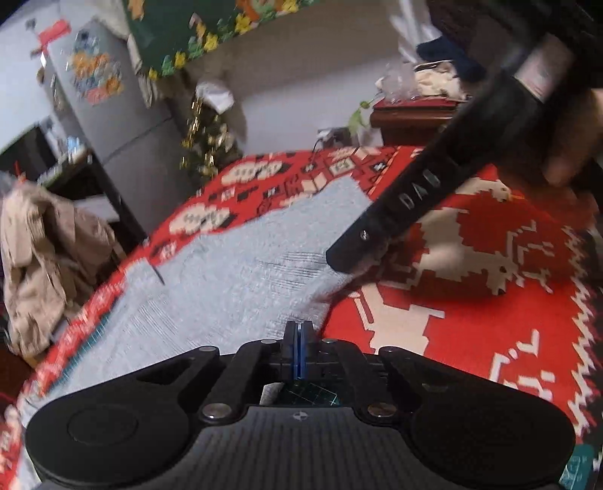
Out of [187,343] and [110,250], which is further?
[110,250]

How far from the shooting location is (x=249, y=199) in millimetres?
366

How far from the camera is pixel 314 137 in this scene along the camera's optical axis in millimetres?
1115

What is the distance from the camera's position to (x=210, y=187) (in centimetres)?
46.2

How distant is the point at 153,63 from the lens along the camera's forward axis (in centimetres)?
87.8

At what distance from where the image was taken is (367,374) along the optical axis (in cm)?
7.9

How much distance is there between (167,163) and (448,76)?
1410 mm

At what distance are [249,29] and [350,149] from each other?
72.0cm

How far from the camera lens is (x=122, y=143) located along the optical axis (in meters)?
1.13

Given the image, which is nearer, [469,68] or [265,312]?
[265,312]

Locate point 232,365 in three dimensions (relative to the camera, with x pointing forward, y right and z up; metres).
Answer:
(0.084, -0.022, -0.032)

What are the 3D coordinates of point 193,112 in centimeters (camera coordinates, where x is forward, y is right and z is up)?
(116.3, -53.0, 74.8)

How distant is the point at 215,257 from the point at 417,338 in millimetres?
197

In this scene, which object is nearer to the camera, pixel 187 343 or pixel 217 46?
pixel 187 343

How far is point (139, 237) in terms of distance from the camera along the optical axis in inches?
53.89

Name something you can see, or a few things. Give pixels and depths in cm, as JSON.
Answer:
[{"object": "red patterned blanket", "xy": [452, 302], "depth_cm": 16.1}, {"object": "wooden cabinet", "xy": [411, 117], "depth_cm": 48.6}, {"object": "fridge", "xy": [109, 94], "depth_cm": 97.8}, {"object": "grey shirt", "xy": [234, 287], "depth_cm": 22.7}]

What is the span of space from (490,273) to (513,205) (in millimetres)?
95

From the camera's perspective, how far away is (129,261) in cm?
37.2
